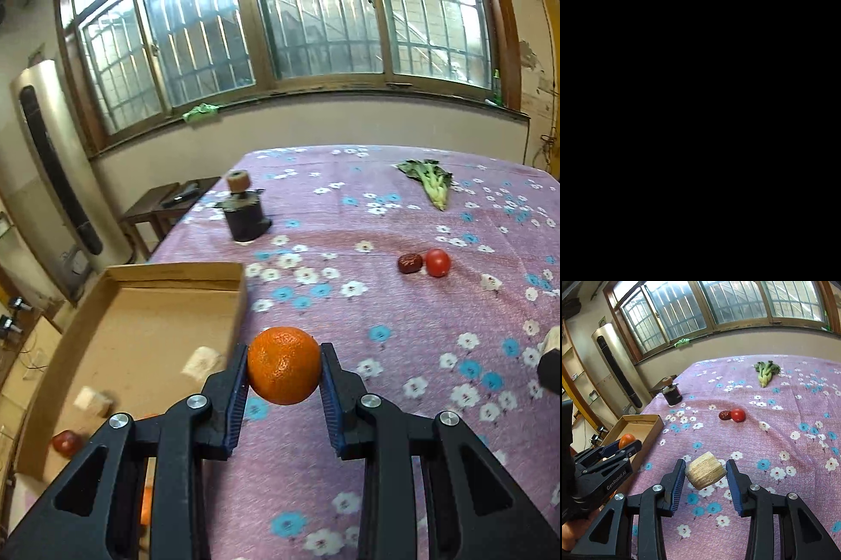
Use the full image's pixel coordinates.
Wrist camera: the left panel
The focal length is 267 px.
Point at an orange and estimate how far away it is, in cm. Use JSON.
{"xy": [285, 366], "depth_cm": 9.8}
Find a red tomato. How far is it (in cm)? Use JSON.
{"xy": [439, 262], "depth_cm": 24.8}
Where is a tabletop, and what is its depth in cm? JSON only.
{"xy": [382, 301], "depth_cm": 25.5}
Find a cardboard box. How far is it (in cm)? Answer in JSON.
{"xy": [159, 310], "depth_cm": 28.6}
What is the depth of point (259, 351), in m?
0.105
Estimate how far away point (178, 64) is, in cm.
112.4
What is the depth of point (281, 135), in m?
1.183
